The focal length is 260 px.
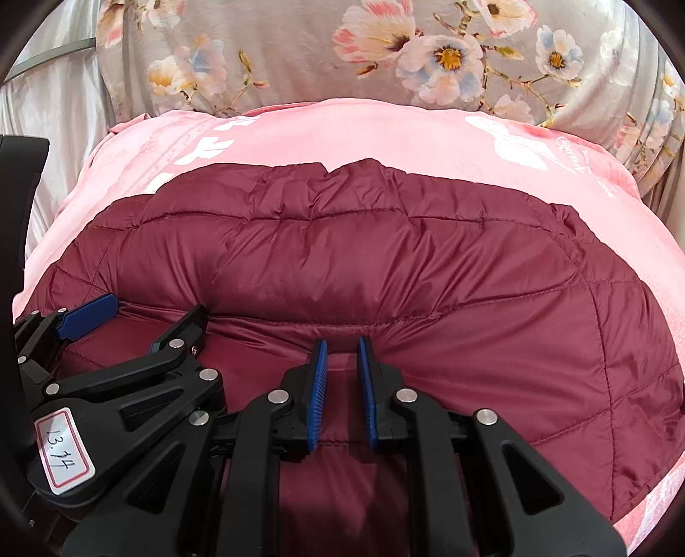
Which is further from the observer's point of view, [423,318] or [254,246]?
[254,246]

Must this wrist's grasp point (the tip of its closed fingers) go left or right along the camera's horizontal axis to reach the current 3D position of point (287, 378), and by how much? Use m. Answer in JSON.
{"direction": "left", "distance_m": 0.021}

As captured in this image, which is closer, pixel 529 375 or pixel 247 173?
pixel 529 375

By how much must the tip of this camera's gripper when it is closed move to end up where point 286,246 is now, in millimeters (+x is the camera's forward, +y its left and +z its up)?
(9, 31, 53)

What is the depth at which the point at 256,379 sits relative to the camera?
0.363 feet

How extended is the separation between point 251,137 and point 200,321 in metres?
0.437

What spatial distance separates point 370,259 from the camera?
129 mm

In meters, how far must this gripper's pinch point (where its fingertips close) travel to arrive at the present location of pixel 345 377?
0.016

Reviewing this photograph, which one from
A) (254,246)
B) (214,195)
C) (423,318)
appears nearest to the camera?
(423,318)

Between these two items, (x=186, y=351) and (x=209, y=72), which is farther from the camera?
(x=209, y=72)

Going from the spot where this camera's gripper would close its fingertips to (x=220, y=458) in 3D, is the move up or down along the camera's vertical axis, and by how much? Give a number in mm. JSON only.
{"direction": "down", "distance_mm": 18}

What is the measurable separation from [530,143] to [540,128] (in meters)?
0.120

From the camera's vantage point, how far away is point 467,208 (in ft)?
0.523

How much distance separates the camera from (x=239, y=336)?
0.132 metres

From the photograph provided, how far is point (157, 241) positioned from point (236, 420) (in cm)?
13.6

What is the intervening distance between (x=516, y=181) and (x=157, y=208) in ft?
1.357

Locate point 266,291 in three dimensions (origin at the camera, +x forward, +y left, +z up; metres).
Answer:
(0.130, 0.038, -0.007)

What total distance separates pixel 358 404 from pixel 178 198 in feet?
0.584

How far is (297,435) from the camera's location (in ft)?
0.212

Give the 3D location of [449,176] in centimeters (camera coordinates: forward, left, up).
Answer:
(29.3, -13.4, 12.8)

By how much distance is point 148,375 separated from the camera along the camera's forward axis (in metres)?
0.077

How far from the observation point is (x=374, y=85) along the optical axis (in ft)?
1.654

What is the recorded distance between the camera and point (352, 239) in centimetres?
13.7

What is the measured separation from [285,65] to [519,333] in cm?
67.4

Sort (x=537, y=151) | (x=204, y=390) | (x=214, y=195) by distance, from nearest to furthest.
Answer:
(x=204, y=390), (x=214, y=195), (x=537, y=151)

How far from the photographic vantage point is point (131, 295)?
0.137 m

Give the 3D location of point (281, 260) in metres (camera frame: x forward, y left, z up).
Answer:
(0.134, 0.031, 0.009)
